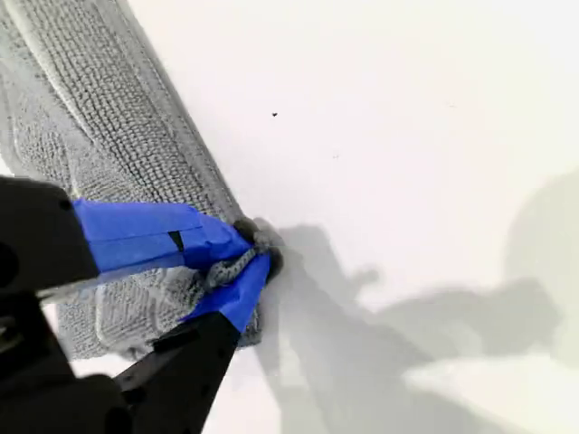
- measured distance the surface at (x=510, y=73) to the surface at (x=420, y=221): 44 millimetres
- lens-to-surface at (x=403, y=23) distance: 109 millimetres
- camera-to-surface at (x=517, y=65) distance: 99 millimetres
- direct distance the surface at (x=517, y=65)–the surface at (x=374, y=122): 37 millimetres
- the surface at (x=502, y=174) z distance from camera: 104 millimetres
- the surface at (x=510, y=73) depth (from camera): 100 millimetres
